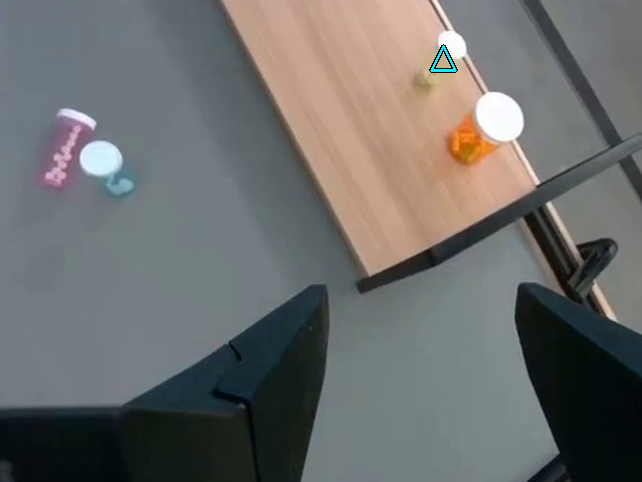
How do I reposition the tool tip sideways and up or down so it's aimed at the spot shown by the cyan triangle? Right by 34 millimeters, then up by 55 millimeters.
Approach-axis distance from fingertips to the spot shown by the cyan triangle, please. 324 millimeters.
